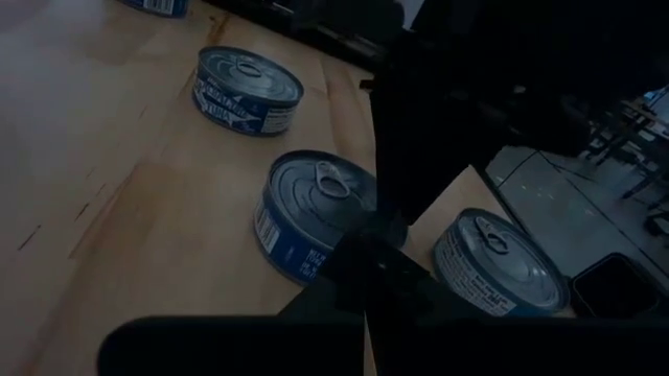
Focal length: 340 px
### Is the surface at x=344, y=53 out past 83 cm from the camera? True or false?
false

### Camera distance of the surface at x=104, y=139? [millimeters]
It's roughly 193 mm from the lens.

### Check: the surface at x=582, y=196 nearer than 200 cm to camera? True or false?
false

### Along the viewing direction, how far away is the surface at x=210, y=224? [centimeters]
Somewhere near 18.0 cm.

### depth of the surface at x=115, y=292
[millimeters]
Around 134 mm.

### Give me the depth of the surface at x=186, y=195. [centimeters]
It's about 18.8 cm away.

